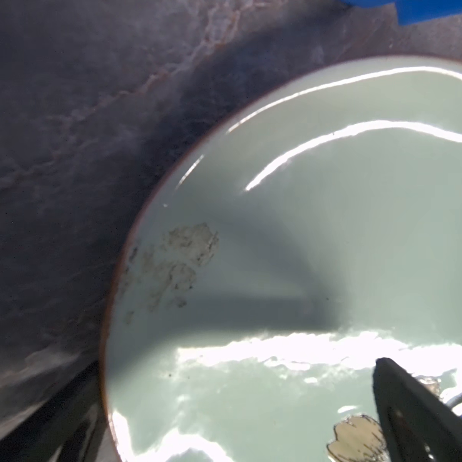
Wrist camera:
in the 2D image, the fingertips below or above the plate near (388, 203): below
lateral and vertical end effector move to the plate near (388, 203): right: 0.058 m / up: 0.052 m
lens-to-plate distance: 0.098 m
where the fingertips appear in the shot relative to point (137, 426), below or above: above
